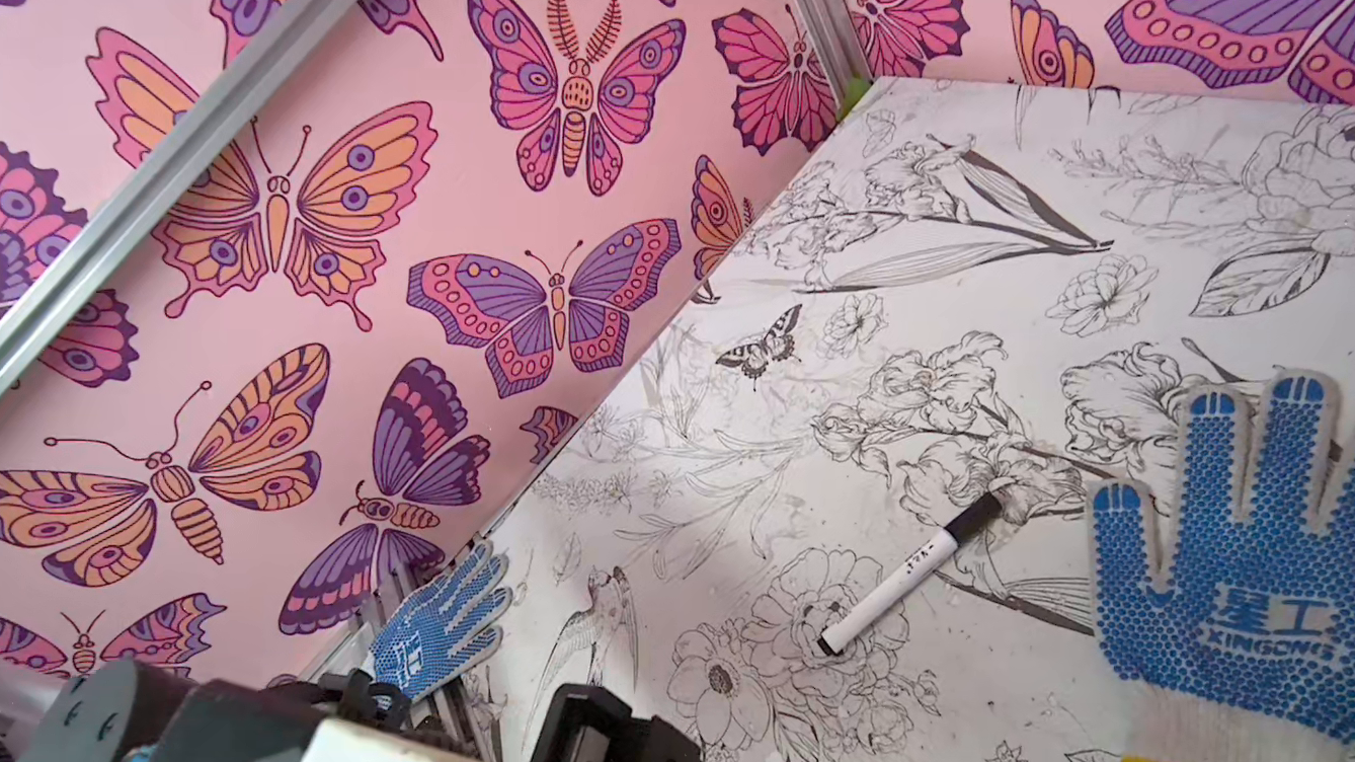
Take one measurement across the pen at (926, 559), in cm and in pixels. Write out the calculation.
Actual span ≈ 13.8 cm
Edges: (823, 650), (999, 496)
Span in pixels = √((999 - 823)² + (650 - 496)²) = 234 px
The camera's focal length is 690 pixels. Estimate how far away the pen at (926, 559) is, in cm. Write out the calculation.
Depth = focal length × actual span / span in pixels = 690 × 13.8 / 234 = 40.7 cm
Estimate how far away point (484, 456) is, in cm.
76.8
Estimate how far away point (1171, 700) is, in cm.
32.0
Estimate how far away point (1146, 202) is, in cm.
46.9
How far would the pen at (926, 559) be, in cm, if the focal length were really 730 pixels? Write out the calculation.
Depth = focal length × actual span / span in pixels = 730 × 13.8 / 234 = 43.1 cm
